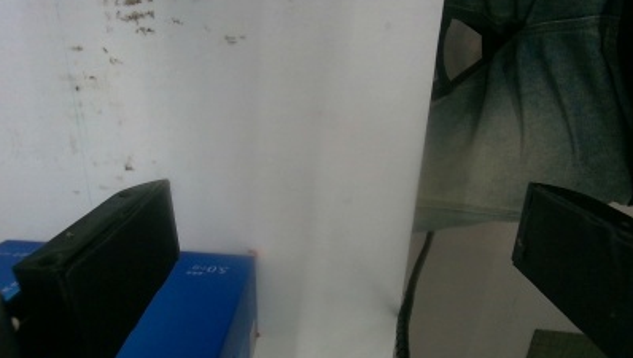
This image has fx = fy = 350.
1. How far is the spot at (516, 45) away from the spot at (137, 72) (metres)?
approximately 0.415m
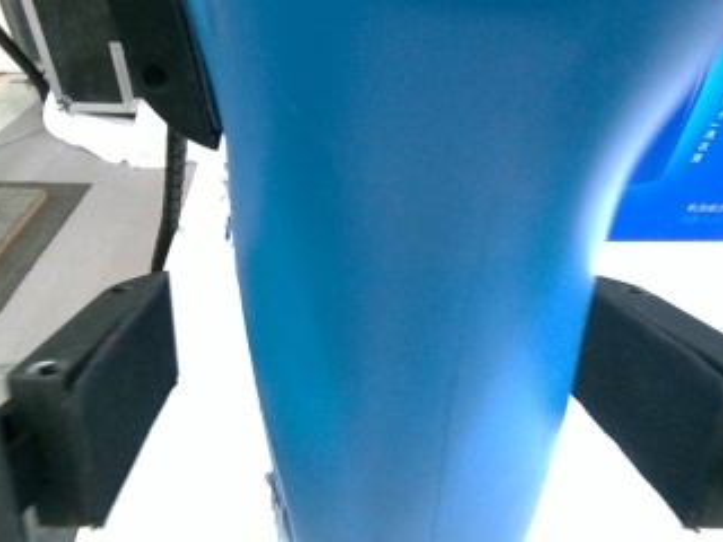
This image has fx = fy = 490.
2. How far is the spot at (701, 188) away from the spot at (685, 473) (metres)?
approximately 0.308m
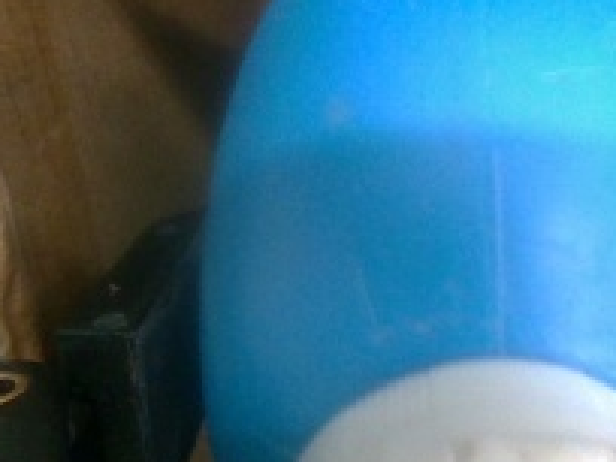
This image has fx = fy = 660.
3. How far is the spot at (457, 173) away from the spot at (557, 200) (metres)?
approximately 0.011m
